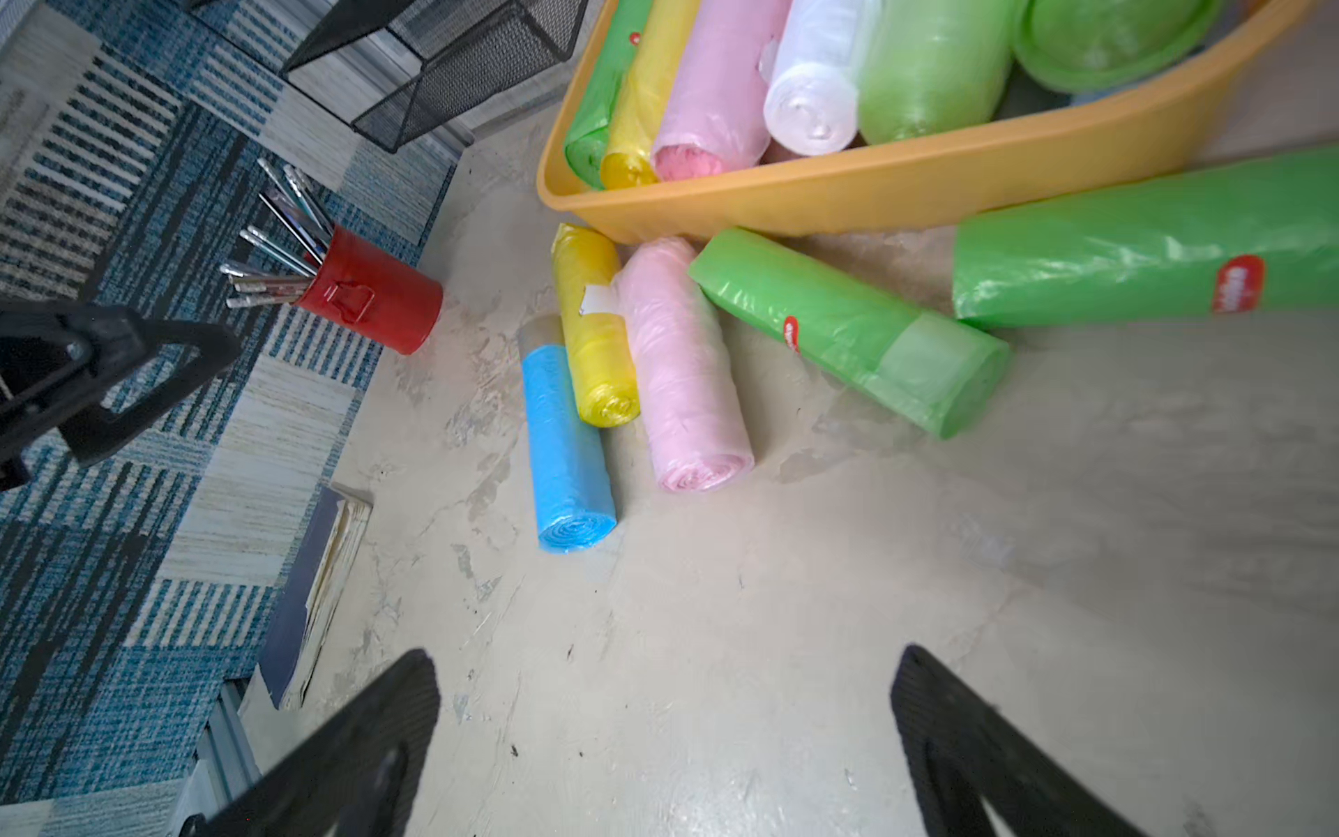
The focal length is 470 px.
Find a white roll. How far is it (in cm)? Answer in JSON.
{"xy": [811, 102], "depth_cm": 20.6}
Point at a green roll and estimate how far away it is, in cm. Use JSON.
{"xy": [913, 358], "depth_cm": 18.2}
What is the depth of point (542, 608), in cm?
31.0
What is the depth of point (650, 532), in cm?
27.8
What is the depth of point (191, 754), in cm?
56.4
